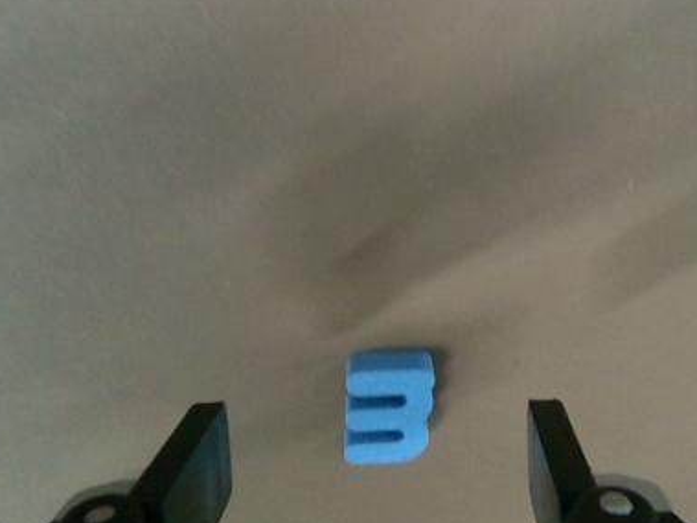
would the light blue letter be more than 13 millimeters across
Format: JSON
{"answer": true}
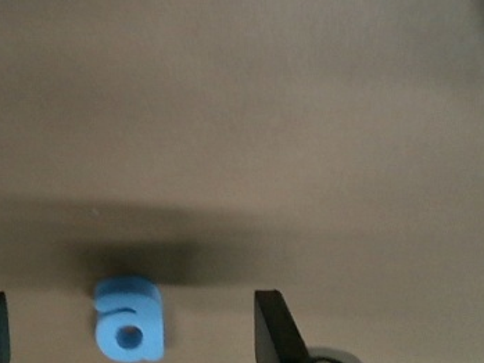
would the small blue letter be more than 50 millimeters across
Format: JSON
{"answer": false}
